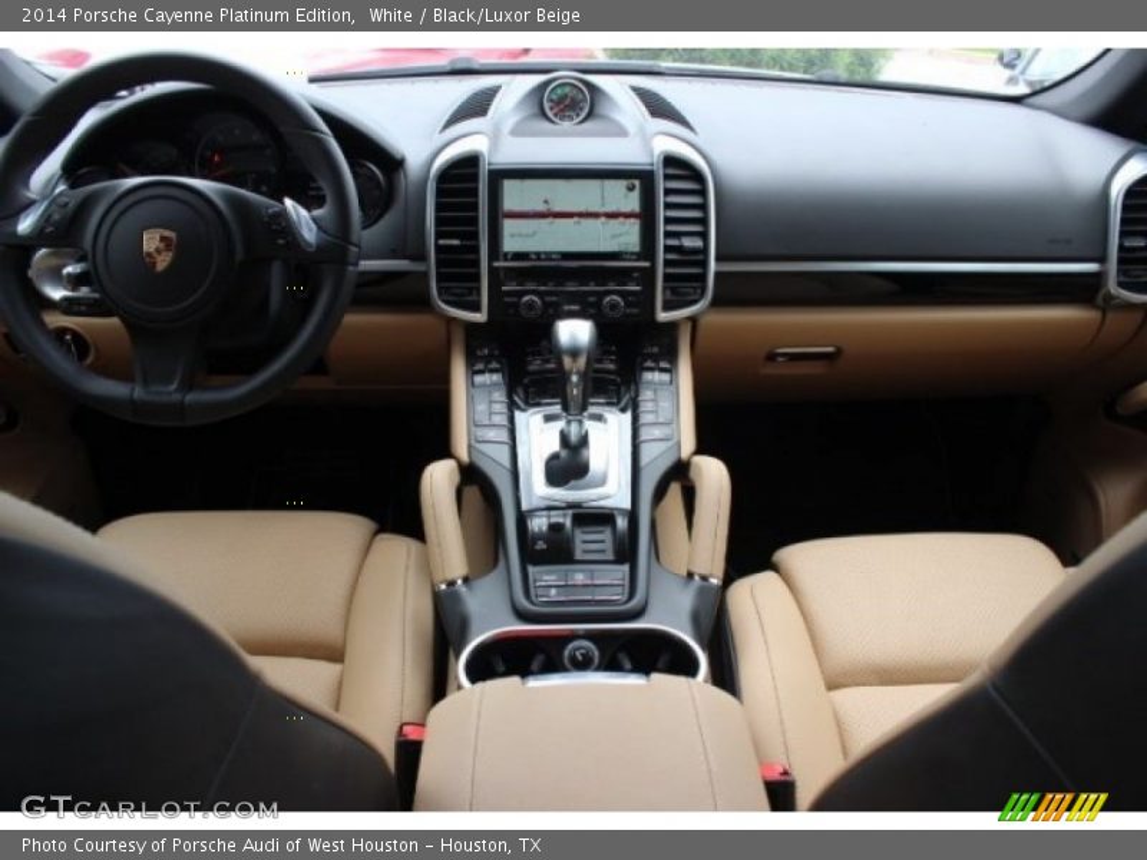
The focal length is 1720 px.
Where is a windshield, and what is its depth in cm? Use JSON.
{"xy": [724, 60], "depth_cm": 175.8}
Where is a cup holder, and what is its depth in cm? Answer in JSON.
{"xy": [579, 651], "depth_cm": 154.2}
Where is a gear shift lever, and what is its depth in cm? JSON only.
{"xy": [572, 399], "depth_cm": 161.0}
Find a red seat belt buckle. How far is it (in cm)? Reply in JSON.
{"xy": [407, 761], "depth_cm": 138.9}
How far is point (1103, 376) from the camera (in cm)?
188.2
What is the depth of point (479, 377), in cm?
169.1
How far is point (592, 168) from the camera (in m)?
1.613
